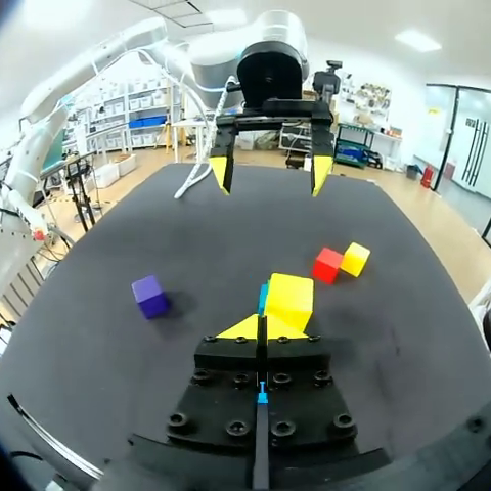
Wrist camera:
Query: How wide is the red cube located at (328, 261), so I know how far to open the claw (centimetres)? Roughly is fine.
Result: 3
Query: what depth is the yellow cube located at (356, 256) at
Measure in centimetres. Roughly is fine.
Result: 27
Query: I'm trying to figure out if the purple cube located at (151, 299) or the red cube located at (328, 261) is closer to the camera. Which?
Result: purple cube
